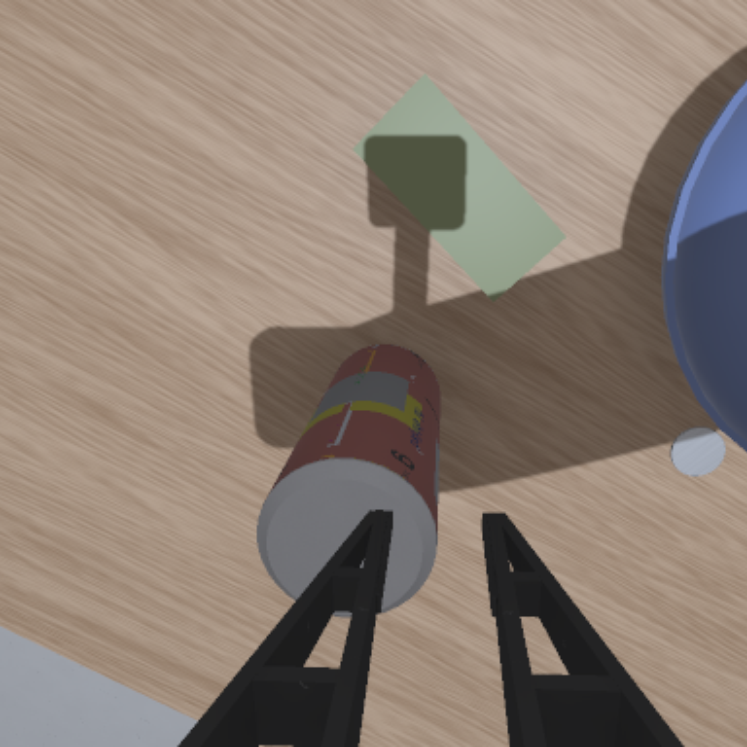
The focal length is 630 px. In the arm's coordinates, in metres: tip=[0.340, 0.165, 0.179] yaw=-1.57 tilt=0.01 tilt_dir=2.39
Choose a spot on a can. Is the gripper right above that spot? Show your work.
Can: pixel (360, 473)
Where the gripper would land: (441, 352)
Gap right in the image ≈ -0.022 m
Gap up in the image ≈ 0.002 m
Image right, in the arm's axes = (cos(yaw), sin(yaw)) = (cos(-1.57), sin(-1.57)) = (0.001, -1.000)
Image up, in the arm's axes = (-sin(yaw), cos(yaw)) = (1.000, 0.001)
Move = gap right × image right + gap up × image up = -0.022 × (0.001, -1.000) + 0.002 × (1.000, 0.001) = (0.002, 0.022) m
New position = tip + move = (0.340, 0.165) + (0.002, 0.022) = (0.342, 0.187) m
Length of the move = √(0.002² + 0.022²) = 0.022 m
Lined up (within 0.02 m)? 0.022 ≥ 0.02, so no
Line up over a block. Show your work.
Block: pixel (458, 189)
Where the gripper would land: (441, 352)
Gap right in the image ≈ 0.006 m
Gap up in the image ≈ 0.075 m
Image right, in the arm's axes = (cos(yaw), sin(yaw)) = (cos(-1.57), sin(-1.57)) = (0.001, -1.000)
Image up, in the arm's axes = (-sin(yaw), cos(yaw)) = (1.000, 0.001)
Move = gap right × image right + gap up × image up = 0.006 × (0.001, -1.000) + 0.075 × (1.000, 0.001) = (0.075, -0.006) m
New position = tip + move = (0.340, 0.165) + (0.075, -0.006) = (0.415, 0.159) m
Length of the move = √(0.075² + (-0.006)²) = 0.075 m
Lined up to begin with (within 0.02 m)? 0.075 ≥ 0.02, so no
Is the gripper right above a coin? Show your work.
Coin: pixel (697, 452)
Where the gripper would land: (441, 352)
Gap right in the image ≈ 0.126 m
Gap up in the image ≈ -0.048 m
Image right, in the arm's axes = (cos(yaw), sin(yaw)) = (cos(-1.57), sin(-1.57)) = (0.001, -1.000)
Image up, in the arm's axes = (-sin(yaw), cos(yaw)) = (1.000, 0.001)
Move = gap right × image right + gap up × image up = 0.126 × (0.001, -1.000) + (-0.048) × (1.000, 0.001) = (-0.048, -0.126) m
New position = tip + move = (0.340, 0.165) + (-0.048, -0.126) = (0.292, 0.039) m
Length of the move = √((-0.048)² + (-0.126)²) = 0.135 m
Lined up (within 0.02 m)? 0.135 ≥ 0.02, so no
